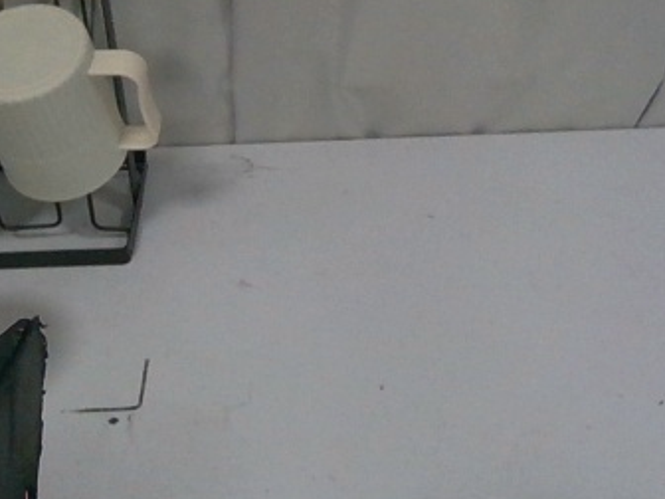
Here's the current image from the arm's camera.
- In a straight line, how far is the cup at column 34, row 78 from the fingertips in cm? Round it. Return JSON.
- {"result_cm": 35}
